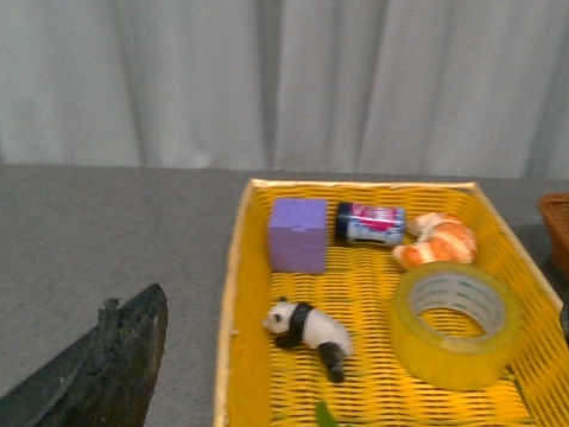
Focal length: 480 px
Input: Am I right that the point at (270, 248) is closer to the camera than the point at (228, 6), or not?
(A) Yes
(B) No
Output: (A) Yes
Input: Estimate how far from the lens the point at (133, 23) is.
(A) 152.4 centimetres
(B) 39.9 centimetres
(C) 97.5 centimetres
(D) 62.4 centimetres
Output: (D) 62.4 centimetres
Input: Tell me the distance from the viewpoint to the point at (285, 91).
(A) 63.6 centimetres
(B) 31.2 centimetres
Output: (A) 63.6 centimetres
